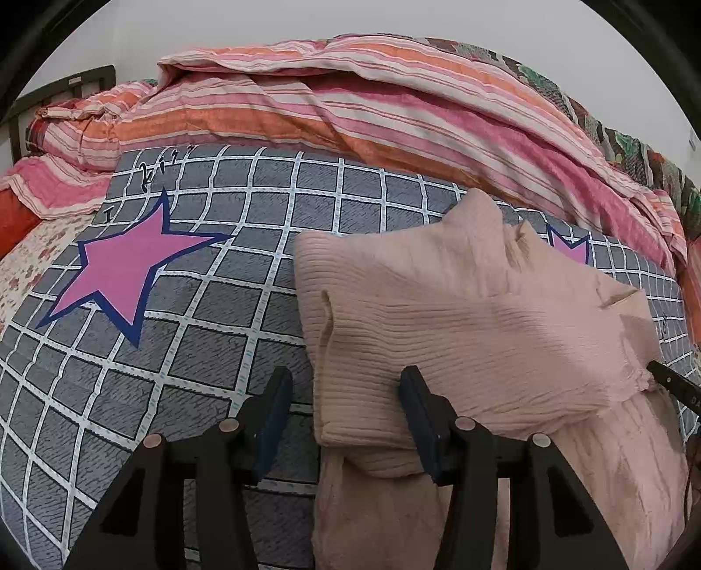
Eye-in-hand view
Between the big pink star near 127,268 and pixel 536,220, the object deeper in the scene is pixel 536,220.
Of pixel 231,280 and the pale pink ribbed garment near 460,316, the camera is closer to the pale pink ribbed garment near 460,316.
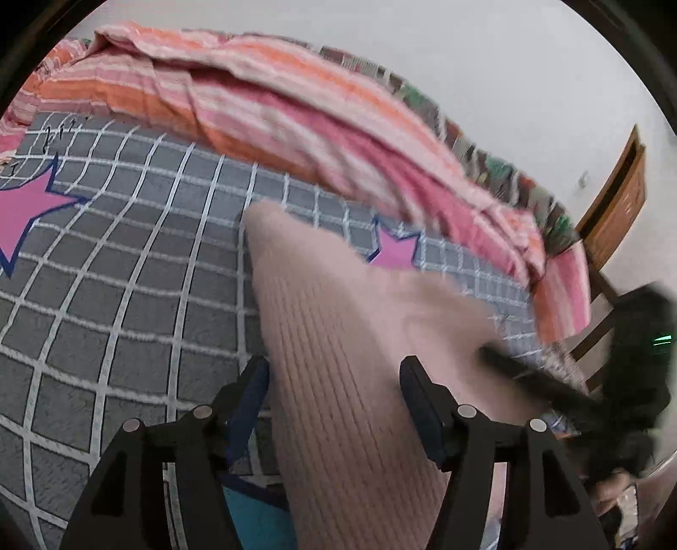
Between pixel 237,504 and the grey checked bedspread near 127,296, the object deeper in the scene is the grey checked bedspread near 127,296.
Of pixel 298,486 and the pale pink ribbed knit garment near 339,338, the camera is closer to pixel 298,486.
